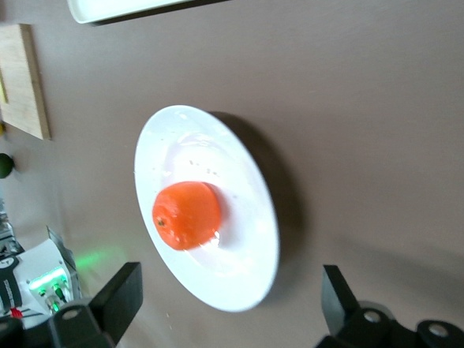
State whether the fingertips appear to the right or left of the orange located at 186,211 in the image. right
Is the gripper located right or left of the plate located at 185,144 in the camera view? right
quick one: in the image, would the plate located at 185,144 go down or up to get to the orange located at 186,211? down
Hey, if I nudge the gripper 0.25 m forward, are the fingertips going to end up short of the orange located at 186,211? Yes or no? No
